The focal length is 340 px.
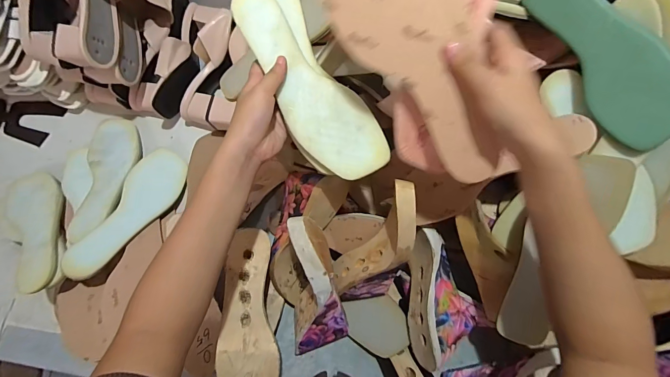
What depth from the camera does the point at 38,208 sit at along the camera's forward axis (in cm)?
54.7

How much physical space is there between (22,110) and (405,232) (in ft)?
2.40

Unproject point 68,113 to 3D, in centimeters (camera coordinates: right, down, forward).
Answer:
(-49.3, -13.9, 63.7)

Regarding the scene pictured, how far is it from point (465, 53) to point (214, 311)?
50.1cm

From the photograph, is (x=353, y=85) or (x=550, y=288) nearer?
(x=550, y=288)

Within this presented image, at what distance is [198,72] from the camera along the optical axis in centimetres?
60.6

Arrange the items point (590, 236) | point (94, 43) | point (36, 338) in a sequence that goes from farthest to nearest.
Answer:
point (36, 338), point (94, 43), point (590, 236)

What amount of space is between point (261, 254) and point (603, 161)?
0.44m

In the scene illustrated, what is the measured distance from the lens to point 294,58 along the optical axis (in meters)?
0.38

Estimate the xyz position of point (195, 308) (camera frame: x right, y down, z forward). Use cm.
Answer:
(-13.9, 12.0, 34.1)

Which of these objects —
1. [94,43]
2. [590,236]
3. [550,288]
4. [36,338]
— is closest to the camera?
[590,236]

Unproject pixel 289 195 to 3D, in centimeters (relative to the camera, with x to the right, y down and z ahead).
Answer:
(-6.5, 1.0, 49.1)

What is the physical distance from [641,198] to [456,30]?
1.001 ft

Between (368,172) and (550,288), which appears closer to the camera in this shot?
(550,288)

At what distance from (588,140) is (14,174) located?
88.0 cm

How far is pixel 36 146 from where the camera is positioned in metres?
0.63

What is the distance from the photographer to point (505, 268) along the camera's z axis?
1.504ft

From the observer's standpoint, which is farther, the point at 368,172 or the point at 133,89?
the point at 133,89

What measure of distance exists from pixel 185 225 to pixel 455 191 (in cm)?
32.0

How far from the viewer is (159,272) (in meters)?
0.33

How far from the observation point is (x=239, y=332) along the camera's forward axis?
48.1 centimetres

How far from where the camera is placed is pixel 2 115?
0.64 m

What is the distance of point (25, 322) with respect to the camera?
0.56 m
